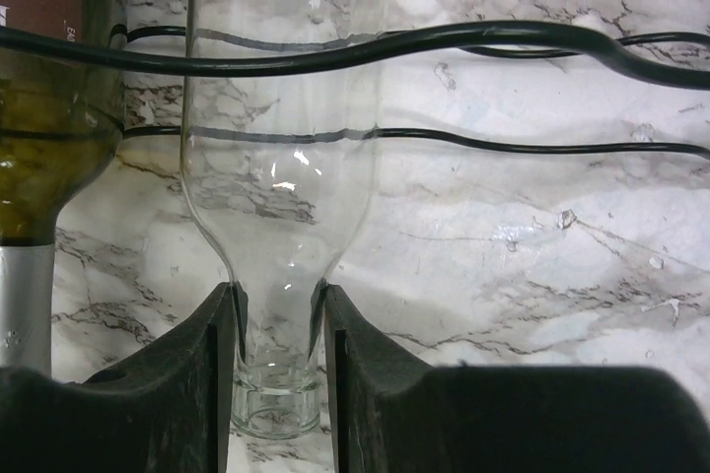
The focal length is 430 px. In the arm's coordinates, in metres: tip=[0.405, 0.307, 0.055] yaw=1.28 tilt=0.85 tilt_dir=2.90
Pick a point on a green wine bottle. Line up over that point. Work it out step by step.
Green wine bottle: at (2, 118)
Going straight down, the gripper lands at: (287, 288)
Gap right in the picture ~ -0.076 m
Gap up in the picture ~ 0.055 m
Picture right, in the arm's axes = (cos(yaw), sin(yaw)) = (cos(1.28), sin(1.28)) = (0.287, 0.958)
Picture up, in the arm's axes = (-sin(yaw), cos(yaw)) = (-0.958, 0.287)
Move = gap right * picture right + gap up * picture up = -0.076 * (0.287, 0.958) + 0.055 * (-0.958, 0.287) = (-0.075, -0.057) m
Goal = tip + move = (0.405, 0.307) + (-0.075, -0.057) = (0.330, 0.250) m
Length of the move = sqrt((-0.075)**2 + (-0.057)**2) = 0.094 m
Lined up before moving (within 0.02 m)? 0.094 >= 0.02, so no
